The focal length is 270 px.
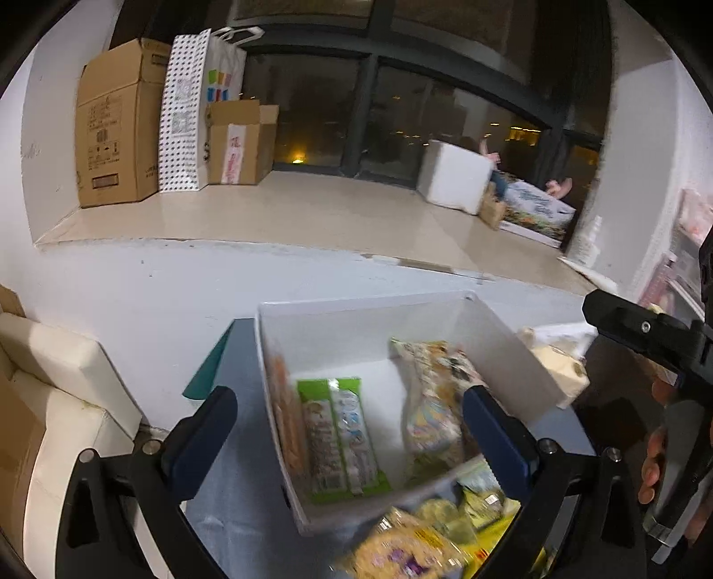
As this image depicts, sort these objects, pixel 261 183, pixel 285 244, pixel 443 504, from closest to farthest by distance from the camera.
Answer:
pixel 443 504
pixel 285 244
pixel 261 183

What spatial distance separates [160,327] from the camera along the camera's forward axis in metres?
0.413

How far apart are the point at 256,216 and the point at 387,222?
23.7 cm

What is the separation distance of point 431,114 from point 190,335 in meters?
0.896

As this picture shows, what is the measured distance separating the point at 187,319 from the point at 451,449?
434mm

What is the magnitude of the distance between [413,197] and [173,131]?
64.3cm

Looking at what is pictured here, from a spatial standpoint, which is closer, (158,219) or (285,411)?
(285,411)

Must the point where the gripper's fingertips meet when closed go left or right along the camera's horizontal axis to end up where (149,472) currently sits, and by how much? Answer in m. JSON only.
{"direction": "left", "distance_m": 0.055}

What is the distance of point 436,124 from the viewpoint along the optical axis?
0.705 m

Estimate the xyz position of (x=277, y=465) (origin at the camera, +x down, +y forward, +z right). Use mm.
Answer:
(162, 243, -76)

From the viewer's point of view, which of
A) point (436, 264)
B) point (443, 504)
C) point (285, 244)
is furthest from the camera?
point (436, 264)

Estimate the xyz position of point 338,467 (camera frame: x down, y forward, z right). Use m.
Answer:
(0.158, 0.239, -0.013)

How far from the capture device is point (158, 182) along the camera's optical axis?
47.5 cm

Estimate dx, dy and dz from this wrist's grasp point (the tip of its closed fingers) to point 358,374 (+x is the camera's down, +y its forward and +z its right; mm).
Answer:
(52, 222, 10)

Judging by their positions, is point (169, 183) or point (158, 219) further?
point (169, 183)

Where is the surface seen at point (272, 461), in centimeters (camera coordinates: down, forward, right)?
(15.9, 24.5, -8.2)

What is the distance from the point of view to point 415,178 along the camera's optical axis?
82.8 centimetres

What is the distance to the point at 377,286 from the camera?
39.4cm

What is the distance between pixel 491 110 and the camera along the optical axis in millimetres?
659

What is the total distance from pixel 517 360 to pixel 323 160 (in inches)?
30.60

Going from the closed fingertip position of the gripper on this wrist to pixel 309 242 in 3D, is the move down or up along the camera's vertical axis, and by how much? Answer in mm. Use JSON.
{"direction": "up", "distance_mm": 126}

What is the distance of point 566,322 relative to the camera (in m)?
0.481

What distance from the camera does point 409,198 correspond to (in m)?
0.693

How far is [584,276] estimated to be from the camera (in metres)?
0.562

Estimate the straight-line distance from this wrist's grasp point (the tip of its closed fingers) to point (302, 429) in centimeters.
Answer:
17.4

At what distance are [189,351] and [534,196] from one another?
0.924 m

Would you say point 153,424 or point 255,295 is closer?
point 255,295
